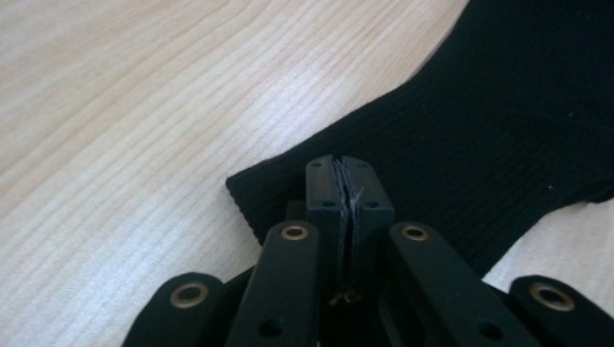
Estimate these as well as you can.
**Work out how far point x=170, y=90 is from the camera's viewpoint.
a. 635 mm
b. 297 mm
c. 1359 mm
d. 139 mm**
d

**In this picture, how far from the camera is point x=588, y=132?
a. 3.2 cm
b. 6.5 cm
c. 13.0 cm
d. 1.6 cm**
c

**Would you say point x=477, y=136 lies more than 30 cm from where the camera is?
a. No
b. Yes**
a

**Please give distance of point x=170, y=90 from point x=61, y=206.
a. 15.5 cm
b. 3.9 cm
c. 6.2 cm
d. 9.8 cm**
c

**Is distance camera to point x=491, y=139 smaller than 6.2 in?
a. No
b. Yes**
b

